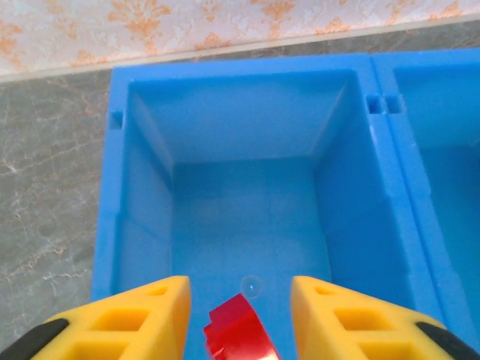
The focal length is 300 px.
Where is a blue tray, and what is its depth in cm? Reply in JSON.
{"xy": [253, 174], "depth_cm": 26.5}
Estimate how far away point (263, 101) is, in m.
0.190
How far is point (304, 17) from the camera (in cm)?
32.5
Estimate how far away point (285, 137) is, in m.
0.236
